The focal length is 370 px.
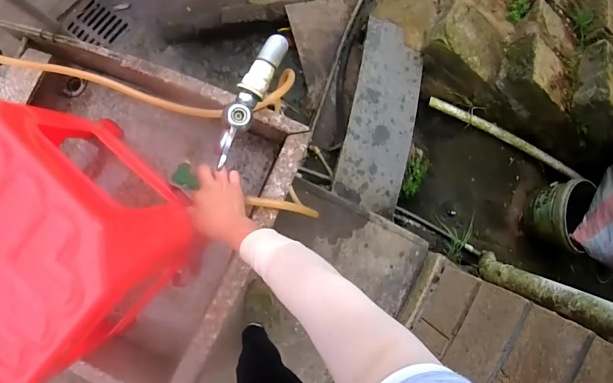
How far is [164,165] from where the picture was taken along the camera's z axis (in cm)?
76.3

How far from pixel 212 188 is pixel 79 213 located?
25.2 centimetres

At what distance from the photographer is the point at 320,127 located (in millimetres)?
1589

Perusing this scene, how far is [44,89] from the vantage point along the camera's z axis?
0.696m

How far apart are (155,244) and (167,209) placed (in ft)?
0.376

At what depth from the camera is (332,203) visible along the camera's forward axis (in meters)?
1.216

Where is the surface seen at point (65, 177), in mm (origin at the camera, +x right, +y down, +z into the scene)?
(-236, -17, 308)

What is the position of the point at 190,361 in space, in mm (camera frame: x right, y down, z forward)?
(-191, 300, 574)

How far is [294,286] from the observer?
0.375m

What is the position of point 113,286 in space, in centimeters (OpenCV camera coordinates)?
(-18.8, 9.5, 31.9)

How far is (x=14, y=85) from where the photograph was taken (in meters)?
0.529

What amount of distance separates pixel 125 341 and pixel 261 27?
148.6 centimetres

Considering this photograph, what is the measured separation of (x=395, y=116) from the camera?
1465 millimetres

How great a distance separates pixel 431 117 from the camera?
1606mm

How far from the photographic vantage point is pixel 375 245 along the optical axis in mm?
1247
